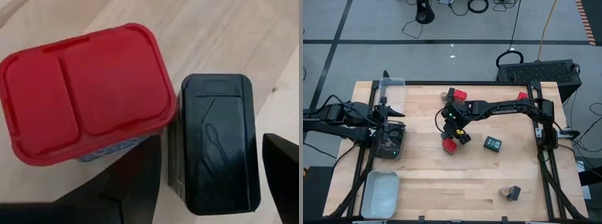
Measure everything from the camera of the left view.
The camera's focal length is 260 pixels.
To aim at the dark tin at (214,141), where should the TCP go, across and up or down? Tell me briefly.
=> Just 0.002 m right and 0.003 m up.
